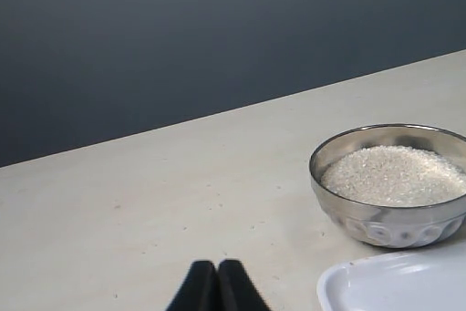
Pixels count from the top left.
Can you confirm the bowl at (396, 223) lies to the right of the end effector?
Answer:
Yes.
How much approach distance remains between the fingertips and the bowl at (396, 223)?
Answer:
About 0.218 m.
